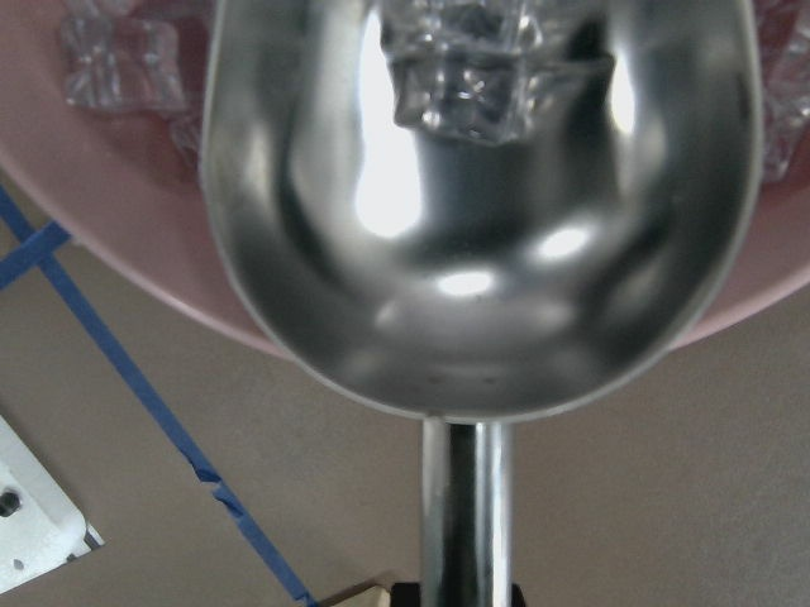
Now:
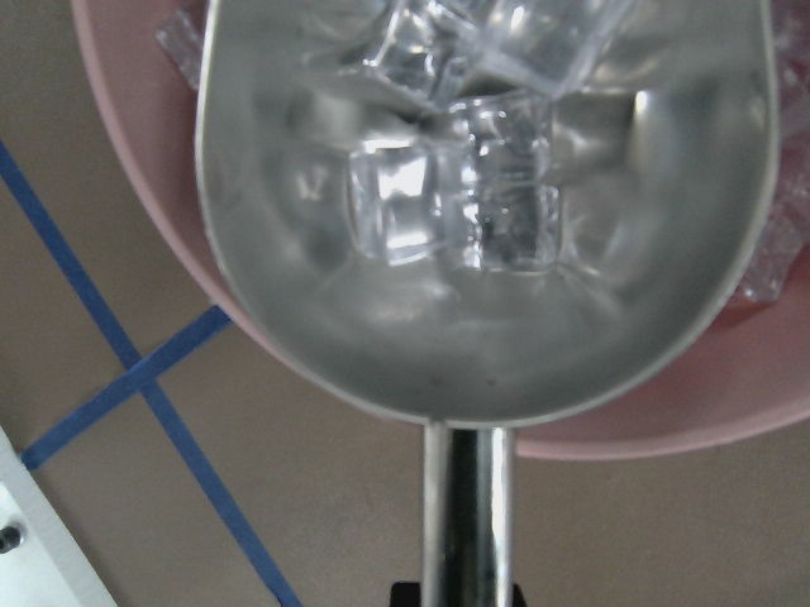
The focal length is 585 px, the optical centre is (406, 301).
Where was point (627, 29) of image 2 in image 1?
out of view
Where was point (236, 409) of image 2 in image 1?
[135, 285]
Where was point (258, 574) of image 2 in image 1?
[170, 439]
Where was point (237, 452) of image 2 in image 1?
[140, 327]
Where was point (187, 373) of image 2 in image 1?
[84, 248]
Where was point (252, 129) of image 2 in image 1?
out of view
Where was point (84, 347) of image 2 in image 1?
out of view
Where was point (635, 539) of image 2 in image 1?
hidden
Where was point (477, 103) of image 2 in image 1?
out of view
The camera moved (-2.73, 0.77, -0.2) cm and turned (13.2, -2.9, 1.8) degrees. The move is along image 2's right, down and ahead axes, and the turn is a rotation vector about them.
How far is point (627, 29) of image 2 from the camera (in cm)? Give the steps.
In image 1: out of view, so can't triangulate
Depth ≈ 13.5 cm
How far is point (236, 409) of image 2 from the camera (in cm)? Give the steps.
In image 1: (135, 285)
Lens distortion: small
Corrected for the turn = (135, 285) rotated by (-13.2, 2.9, -1.8) degrees = (167, 428)
Parallax in x = 167 - 236 = -69 px
Pixels from centre = 167 - 406 = -239 px
Depth = (focal length · move right - pixels from centre · move ahead) / parallax = (585 · (-2.73) - (-239) · (-0.2)) / (-69) = (-1597.05 - 47.8) / (-69) = -1644.85 / (-69) = 23.8 cm
